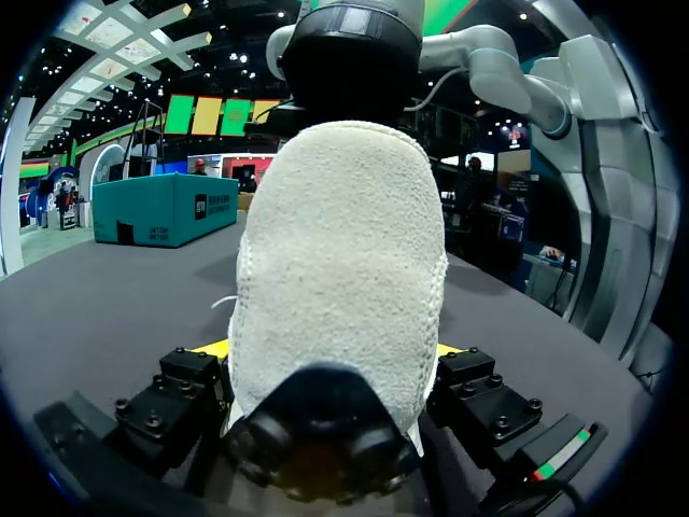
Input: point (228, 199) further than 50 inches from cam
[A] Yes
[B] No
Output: [B] No
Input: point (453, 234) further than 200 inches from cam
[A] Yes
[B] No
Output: [B] No
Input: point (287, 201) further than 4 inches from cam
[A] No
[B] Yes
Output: [A] No
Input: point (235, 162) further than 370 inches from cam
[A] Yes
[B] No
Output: [B] No
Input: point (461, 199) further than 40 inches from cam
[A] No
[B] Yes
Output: [B] Yes
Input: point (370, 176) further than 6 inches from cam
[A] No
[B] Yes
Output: [A] No
